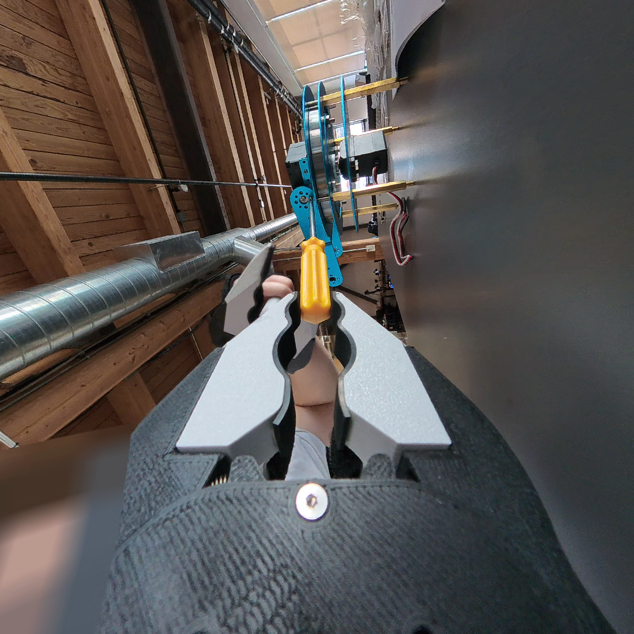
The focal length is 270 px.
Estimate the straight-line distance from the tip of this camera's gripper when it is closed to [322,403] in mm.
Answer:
339

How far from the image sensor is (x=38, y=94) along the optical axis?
2005 millimetres

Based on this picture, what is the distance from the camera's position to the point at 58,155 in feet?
6.89

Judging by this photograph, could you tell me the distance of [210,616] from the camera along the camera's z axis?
3.8 centimetres

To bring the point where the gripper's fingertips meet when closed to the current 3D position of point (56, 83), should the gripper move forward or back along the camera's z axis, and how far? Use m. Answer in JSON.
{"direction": "forward", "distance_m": 1.982}

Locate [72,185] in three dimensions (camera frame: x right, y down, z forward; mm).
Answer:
(-2003, -1074, 2176)

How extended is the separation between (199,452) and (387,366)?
5.8 cm

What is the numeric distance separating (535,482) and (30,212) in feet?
8.35

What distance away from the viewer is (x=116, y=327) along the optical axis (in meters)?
2.08

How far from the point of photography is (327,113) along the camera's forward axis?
20.1 centimetres

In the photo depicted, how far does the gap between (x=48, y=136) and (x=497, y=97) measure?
3.18 meters

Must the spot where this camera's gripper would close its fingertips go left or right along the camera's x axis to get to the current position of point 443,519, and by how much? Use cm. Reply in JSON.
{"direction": "right", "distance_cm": 2.4}

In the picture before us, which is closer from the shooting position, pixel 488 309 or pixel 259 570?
pixel 259 570

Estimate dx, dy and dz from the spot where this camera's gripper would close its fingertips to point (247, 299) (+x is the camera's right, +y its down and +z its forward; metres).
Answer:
(-0.052, 0.000, 0.051)

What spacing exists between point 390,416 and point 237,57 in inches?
270.97

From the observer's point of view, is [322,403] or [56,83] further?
[56,83]

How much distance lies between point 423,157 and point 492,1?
9.4 centimetres

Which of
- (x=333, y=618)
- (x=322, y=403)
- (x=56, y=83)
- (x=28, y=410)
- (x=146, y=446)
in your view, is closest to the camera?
(x=333, y=618)

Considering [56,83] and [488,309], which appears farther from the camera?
[56,83]

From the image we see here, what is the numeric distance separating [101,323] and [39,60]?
2181mm

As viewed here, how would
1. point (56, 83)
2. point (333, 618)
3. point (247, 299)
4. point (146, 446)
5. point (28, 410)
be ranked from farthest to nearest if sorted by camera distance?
point (56, 83), point (28, 410), point (247, 299), point (146, 446), point (333, 618)

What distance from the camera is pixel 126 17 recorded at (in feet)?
9.44

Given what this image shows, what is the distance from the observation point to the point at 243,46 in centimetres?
457.2

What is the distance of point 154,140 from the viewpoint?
3052 millimetres

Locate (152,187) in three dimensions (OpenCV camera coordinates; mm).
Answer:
(-1667, -1306, 2688)

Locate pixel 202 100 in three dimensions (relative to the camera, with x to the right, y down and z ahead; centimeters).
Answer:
(-175.4, -332.2, 408.8)

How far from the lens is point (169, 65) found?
310.3cm
